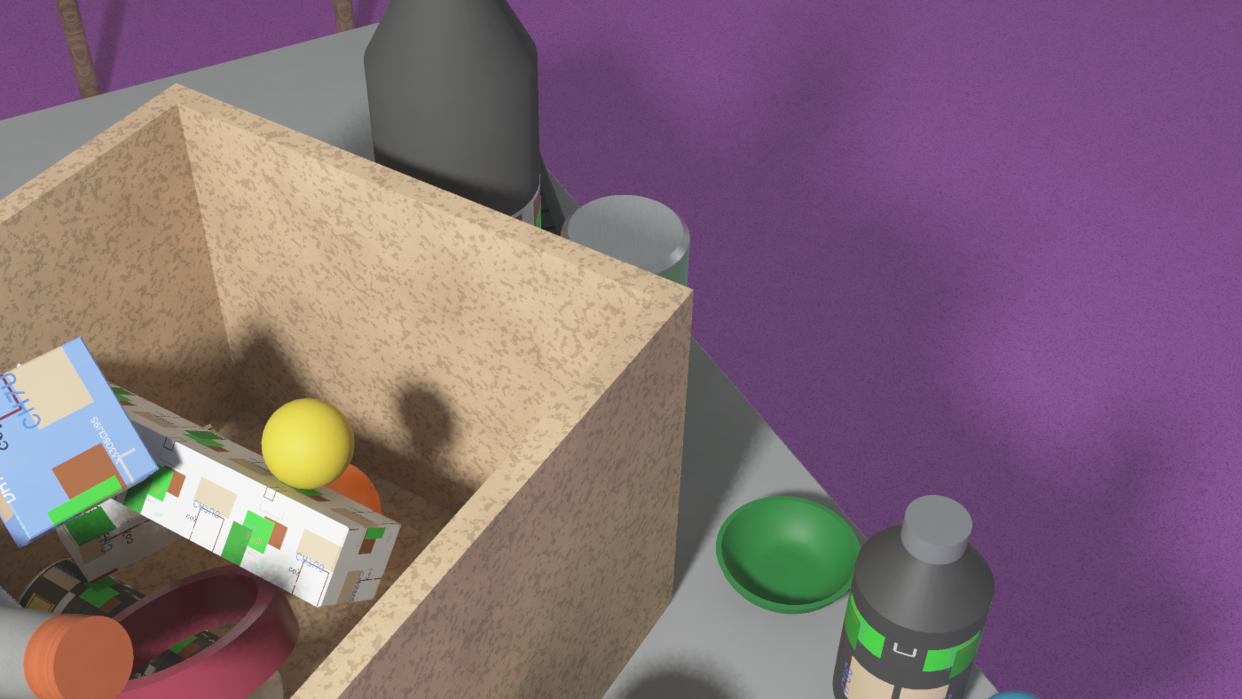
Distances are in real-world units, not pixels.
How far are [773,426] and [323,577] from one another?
1.193 m

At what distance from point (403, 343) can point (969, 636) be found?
12.34 inches

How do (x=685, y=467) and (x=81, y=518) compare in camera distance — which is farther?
(x=685, y=467)

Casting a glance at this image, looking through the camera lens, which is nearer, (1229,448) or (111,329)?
(111,329)

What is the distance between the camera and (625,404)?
64.1 centimetres

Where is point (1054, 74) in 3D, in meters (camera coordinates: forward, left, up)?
(2.353, -0.671, 0.427)

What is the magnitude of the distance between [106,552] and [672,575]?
0.931 feet

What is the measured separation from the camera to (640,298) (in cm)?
66.3

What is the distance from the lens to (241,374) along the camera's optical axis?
882 mm

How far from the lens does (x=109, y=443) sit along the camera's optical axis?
0.633 m

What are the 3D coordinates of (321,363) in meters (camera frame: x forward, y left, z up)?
(0.829, 0.163, -0.008)

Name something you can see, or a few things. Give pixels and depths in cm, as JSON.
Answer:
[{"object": "box", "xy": [255, 511], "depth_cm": 64.7}]

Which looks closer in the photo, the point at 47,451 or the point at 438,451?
the point at 47,451

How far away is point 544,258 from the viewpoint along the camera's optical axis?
681 mm

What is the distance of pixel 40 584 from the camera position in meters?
0.742

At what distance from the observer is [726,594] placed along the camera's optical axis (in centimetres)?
81.6

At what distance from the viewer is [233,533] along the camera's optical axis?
2.134 ft

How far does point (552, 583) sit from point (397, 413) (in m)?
0.209
